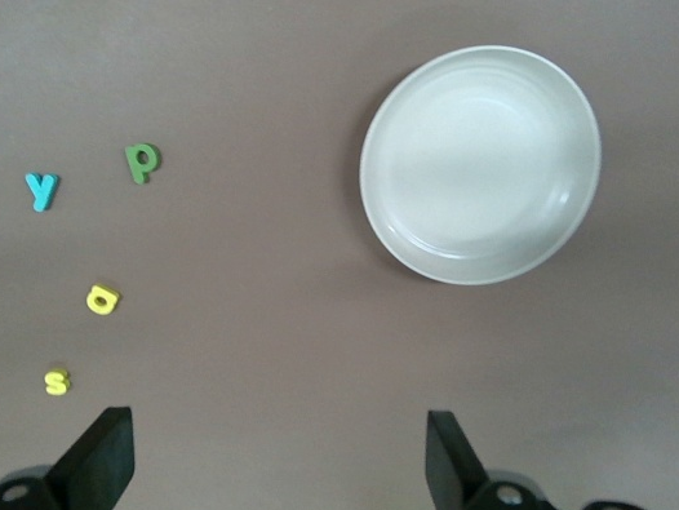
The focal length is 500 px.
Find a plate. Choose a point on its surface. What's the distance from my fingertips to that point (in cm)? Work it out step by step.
Where the fingertips would meet: pixel (284, 421), depth: about 16.4 cm
Plate: pixel (482, 159), depth: about 42.7 cm
Ahead = object depth - fingertip depth = 42.7 - 16.4 = 26.3 cm
Right of the fingertips: about 15.2 cm
Down from the fingertips: about -12.8 cm
Total distance = sqrt(ahead^2 + right^2 + down^2) = sqrt(26.3^2 + 15.2^2 + (-12.8)^2) = 33.0 cm
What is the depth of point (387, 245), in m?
0.429
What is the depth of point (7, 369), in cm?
48.7
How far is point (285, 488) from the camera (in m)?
0.537
